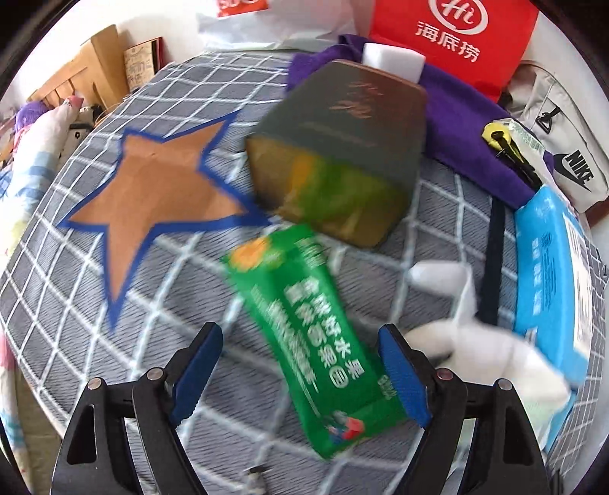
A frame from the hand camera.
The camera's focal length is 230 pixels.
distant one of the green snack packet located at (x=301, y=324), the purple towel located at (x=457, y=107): The purple towel
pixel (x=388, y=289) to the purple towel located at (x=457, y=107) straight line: 11 in
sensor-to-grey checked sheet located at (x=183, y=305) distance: 5 in
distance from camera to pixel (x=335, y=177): 4 in
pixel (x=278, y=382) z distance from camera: 4 in
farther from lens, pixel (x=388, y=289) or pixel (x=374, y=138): Pixel (x=388, y=289)
